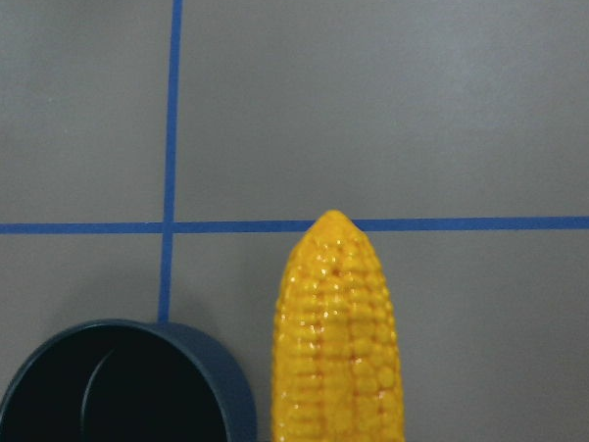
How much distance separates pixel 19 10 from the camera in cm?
47.9

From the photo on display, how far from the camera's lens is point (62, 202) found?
43.2 centimetres

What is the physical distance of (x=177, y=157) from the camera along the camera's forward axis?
1.374ft

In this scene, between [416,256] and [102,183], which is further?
[102,183]

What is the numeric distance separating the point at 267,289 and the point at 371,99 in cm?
18.8

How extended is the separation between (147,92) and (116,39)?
0.070 metres

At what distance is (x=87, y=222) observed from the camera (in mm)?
424

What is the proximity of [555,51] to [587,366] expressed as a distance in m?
0.253

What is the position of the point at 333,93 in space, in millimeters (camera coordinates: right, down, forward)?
(35, -113, 402)

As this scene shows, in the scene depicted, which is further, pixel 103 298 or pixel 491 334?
pixel 103 298

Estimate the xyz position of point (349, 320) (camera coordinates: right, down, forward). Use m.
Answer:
(0.017, 0.032, 0.143)

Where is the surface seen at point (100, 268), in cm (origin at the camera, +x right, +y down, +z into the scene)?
(-17.7, 4.3, 41.5)

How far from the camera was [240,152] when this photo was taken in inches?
16.08

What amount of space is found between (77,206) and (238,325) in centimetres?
19.3

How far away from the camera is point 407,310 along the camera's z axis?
363 millimetres

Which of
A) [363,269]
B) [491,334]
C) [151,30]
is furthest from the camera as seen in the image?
[151,30]

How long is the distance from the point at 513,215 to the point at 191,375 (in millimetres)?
294

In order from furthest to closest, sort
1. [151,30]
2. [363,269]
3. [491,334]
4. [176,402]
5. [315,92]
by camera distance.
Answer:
[151,30] → [315,92] → [176,402] → [491,334] → [363,269]

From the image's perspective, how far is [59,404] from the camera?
36.5 centimetres

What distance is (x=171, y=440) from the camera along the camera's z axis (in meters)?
0.376

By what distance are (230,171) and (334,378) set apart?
295 millimetres

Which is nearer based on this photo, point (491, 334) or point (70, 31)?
point (491, 334)

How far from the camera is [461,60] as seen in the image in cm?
38.7
